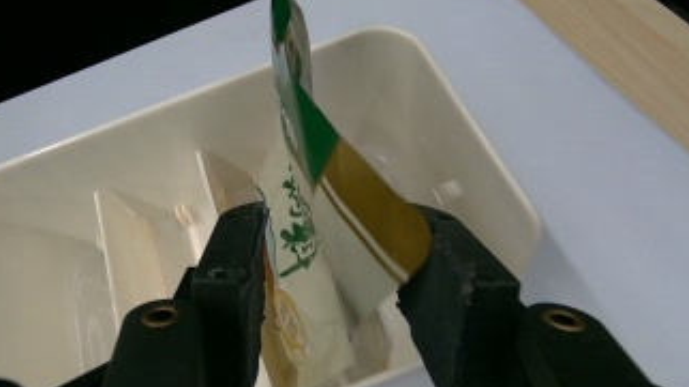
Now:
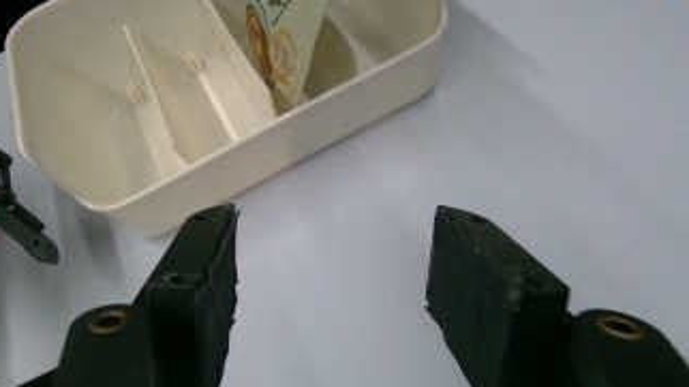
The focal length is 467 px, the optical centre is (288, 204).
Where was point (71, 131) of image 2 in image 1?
[13, 331]
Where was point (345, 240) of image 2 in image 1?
out of view
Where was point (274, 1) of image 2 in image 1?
[289, 238]
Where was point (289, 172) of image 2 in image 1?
out of view
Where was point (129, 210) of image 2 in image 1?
out of view
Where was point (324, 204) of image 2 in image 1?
out of view
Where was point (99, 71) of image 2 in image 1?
[62, 224]
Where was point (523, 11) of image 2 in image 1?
[597, 231]
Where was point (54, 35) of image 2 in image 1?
[2, 198]
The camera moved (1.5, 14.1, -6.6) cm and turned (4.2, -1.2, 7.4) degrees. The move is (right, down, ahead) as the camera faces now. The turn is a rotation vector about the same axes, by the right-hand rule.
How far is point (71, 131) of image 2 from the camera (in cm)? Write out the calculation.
Same point in image 1: (13, 331)
Lens distortion: small
Without the rotation = (13, 331) rotated by (-4.2, 1.2, -7.4) degrees = (40, 401)
Disparity in y = 401 - 131 = 270 px
Pixels from centre = 401 - 204 = 197 px
Depth = (focal length × move down - pixels from centre × move ahead) / disparity = (467 × 14.1 - 197 × (-6.6)) / 270 = (6584.7 - (-1300.2)) / 270 = 7884.9 / 270 = 29.2 cm
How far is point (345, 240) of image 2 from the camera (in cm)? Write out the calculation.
Same point in image 1: out of view, so can't triangulate
Depth by eye ≈ 25.5 cm
